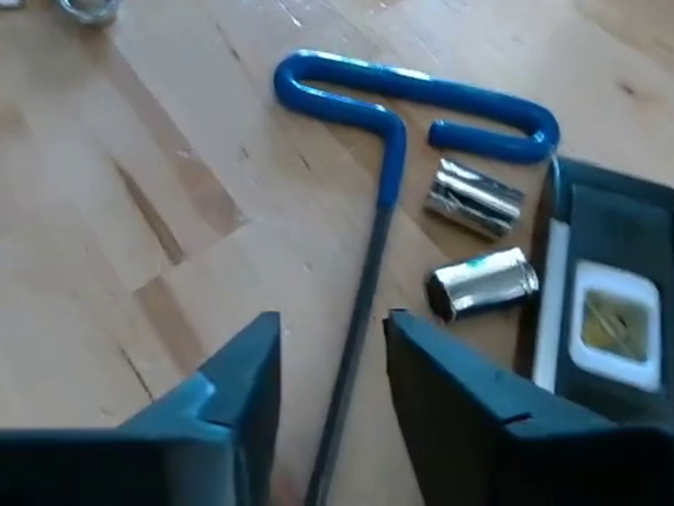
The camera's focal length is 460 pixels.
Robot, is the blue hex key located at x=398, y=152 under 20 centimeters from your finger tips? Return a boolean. true
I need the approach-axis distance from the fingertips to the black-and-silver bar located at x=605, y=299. 2.0 centimeters
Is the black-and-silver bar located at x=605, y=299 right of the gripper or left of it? right
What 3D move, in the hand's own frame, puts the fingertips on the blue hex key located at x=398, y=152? right: 2.6 centimeters, then up: 3.2 centimeters, then forward: 6.8 centimeters
